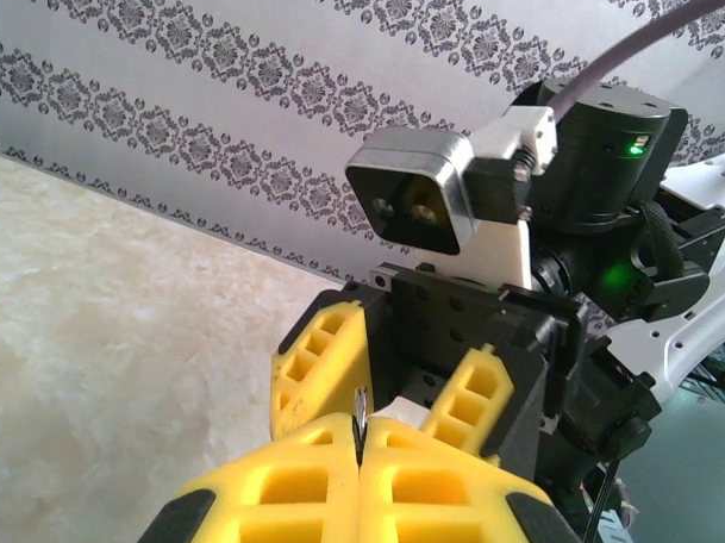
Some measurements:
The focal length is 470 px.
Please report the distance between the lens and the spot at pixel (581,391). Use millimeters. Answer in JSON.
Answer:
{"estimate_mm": 415}
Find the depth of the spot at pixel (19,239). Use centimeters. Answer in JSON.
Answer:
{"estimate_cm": 45.5}
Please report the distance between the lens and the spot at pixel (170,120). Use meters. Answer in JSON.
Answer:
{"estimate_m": 0.625}
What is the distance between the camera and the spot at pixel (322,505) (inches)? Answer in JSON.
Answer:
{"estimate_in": 2.4}
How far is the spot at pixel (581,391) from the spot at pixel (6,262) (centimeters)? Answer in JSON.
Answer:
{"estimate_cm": 53.4}
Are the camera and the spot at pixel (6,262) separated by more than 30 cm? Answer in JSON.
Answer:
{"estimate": true}
